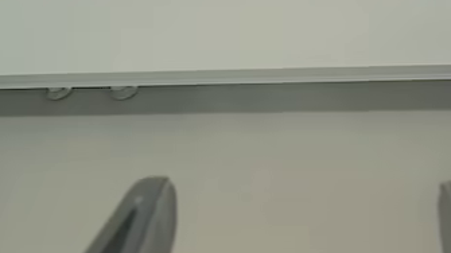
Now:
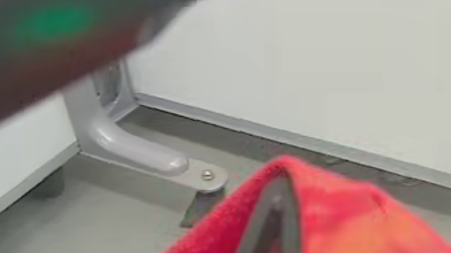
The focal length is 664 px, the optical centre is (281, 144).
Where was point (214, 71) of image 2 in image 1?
out of view
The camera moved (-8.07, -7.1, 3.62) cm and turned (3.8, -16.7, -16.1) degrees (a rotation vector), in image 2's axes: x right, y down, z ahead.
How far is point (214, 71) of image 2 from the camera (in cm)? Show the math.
Same point in image 1: out of view, so can't triangulate
Depth: about 85.2 cm
